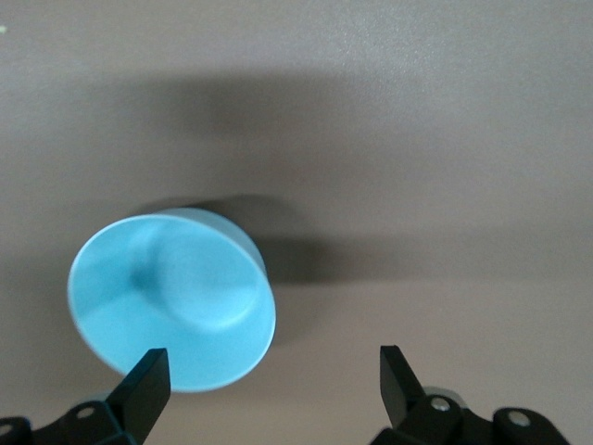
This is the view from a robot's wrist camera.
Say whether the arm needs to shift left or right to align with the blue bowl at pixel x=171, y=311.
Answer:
left
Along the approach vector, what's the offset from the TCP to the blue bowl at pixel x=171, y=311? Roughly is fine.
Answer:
10cm
